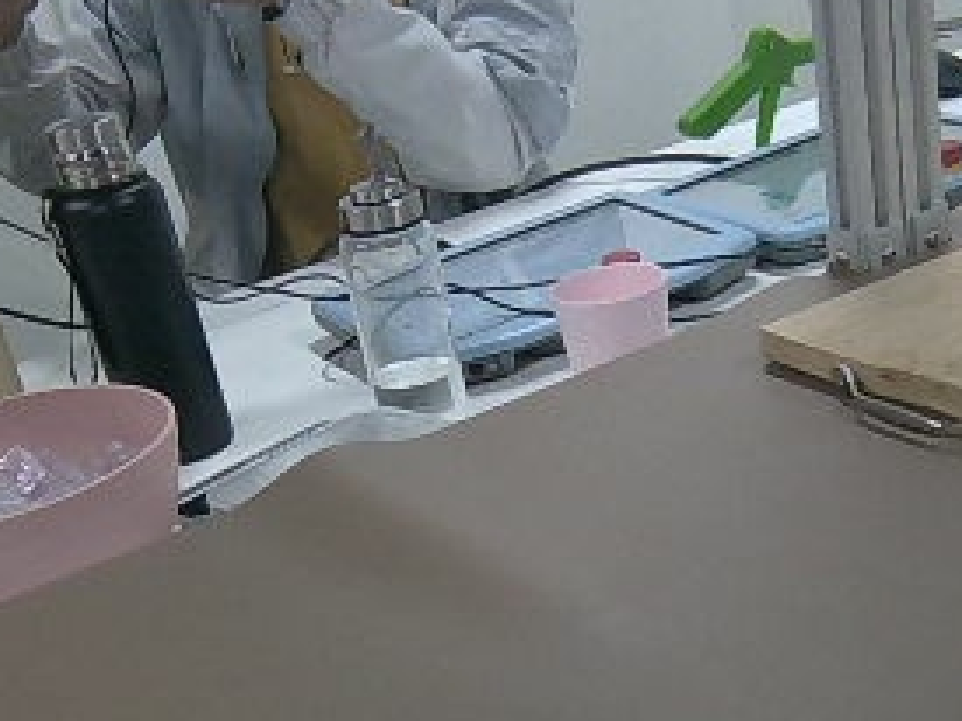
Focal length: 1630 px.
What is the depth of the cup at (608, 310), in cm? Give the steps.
Actual size ~ 6.8 cm
Edge pixels: (562, 326), (665, 292)
Size in pixels = sqrt((665 - 562)**2 + (326 - 292)**2) = 108 px
Depth = focal length * actual size / size in pixels = 1630 * 6.8 / 108 = 102.6 cm
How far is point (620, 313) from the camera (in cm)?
100.6
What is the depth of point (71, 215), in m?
1.02
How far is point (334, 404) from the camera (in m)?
1.16
